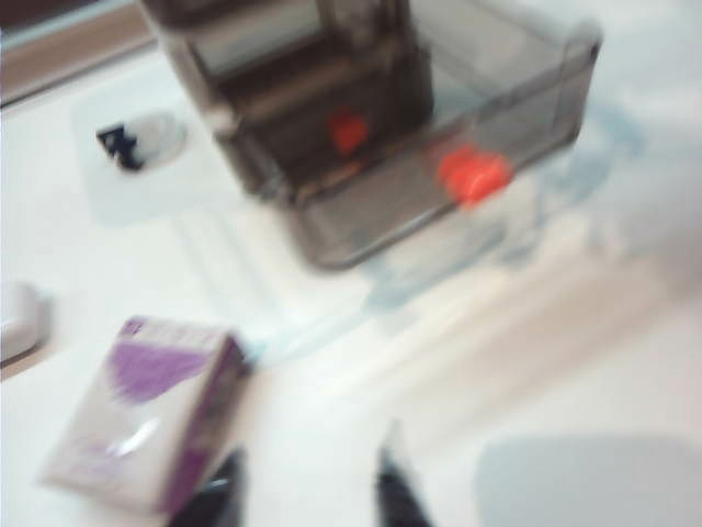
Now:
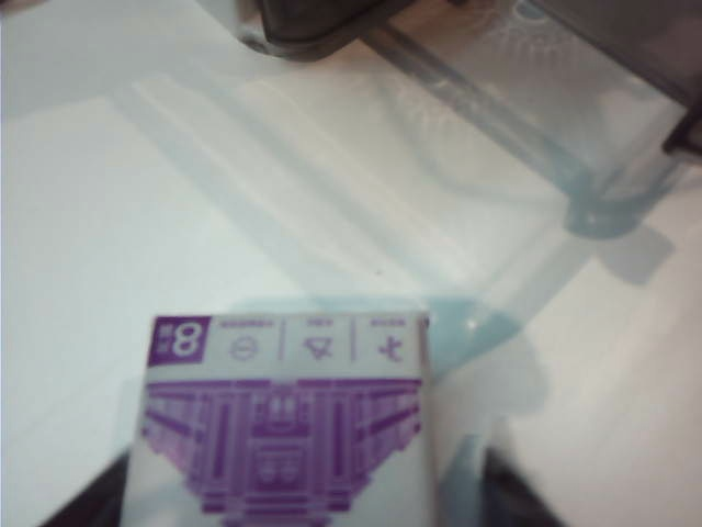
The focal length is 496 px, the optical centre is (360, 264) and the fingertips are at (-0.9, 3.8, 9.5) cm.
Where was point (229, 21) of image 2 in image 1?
[237, 181]
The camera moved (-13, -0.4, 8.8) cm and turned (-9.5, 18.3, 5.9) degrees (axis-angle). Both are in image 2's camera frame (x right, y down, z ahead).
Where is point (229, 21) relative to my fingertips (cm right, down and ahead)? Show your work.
Same point in image 1: (237, 181)
Lens distortion: small
Without the rotation = (237, 181) rotated by (9.5, -18.3, -5.9) degrees = (21, 98)
Disparity in x = 21 - 229 = -208 px
Pixels from centre = 21 - 360 = -339 px
Depth = (focal length × move right - pixels from centre × move ahead) / disparity = (496 × (-13) - (-339) × 8.8) / (-208) = (-6448 - (-2983.2)) / (-208) = -3464.8 / (-208) = 16.7 cm
Right of the camera = (x - centre x) × depth / focal length = (229 - 360) × 16.7 / 496 = -4.4 cm
Down from the camera = (y - centre y) × depth / focal length = (21 - 264) × 16.7 / 496 = -8.2 cm
From the fingertips = (right, down, depth) - fingertips = (-4.4, -8.2, 16.7) - (-0.9, 3.8, 9.5) = (-3.5, -12.0, 7.2) cm
Would the fingertips close on that exact spot? no
